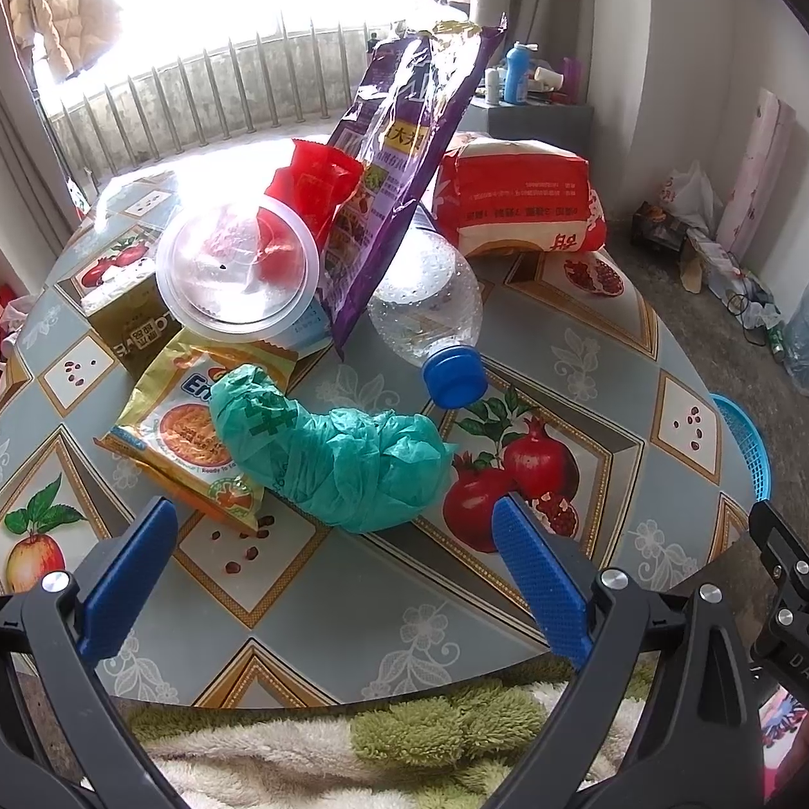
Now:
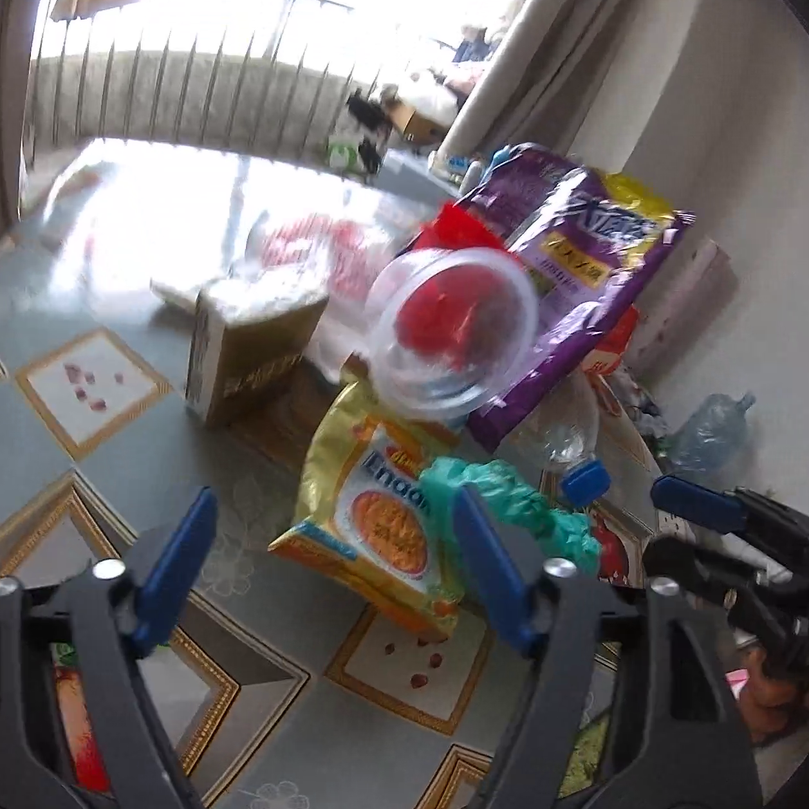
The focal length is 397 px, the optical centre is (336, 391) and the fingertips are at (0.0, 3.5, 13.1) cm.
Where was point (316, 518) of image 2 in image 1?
[124, 423]
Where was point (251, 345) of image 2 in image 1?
[114, 322]
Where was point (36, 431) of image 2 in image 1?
[45, 406]
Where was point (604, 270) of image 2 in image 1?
[424, 134]
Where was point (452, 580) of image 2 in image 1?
[246, 474]
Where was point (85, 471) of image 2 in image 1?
[67, 423]
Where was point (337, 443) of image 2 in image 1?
[162, 373]
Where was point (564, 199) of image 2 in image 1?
[401, 79]
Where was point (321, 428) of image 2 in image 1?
[151, 365]
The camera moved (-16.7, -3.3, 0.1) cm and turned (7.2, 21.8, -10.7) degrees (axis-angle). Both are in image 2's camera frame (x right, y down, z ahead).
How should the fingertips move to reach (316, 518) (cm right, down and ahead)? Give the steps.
Same point in image 1: (124, 423)
Lens distortion: too large to triangulate
Depth by eye ≈ 12.5 cm
Right of the camera ≈ -0.7 cm
Down from the camera ≈ 4.2 cm
Offset = (right, down, depth) - fingertips = (-0.7, 4.2, 12.5) - (0.0, 3.5, 13.1) = (-0.7, 0.7, -0.6) cm
Would the fingertips close on that exact spot? yes
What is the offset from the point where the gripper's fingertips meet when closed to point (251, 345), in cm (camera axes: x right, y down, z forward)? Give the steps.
Same point in image 1: (114, 322)
Lens distortion: too large to triangulate
Depth by eye ≈ 15.4 cm
Right of the camera = (x - centre x) × depth / focal length = (251 - 336) × 15.4 / 397 = -3.3 cm
Down from the camera = (y - centre y) × depth / focal length = (345 - 391) × 15.4 / 397 = -1.8 cm
Offset = (right, down, depth) - fingertips = (-3.3, -1.8, 15.4) - (0.0, 3.5, 13.1) = (-3.3, -5.3, 2.3) cm
Would the fingertips close on that exact spot? no
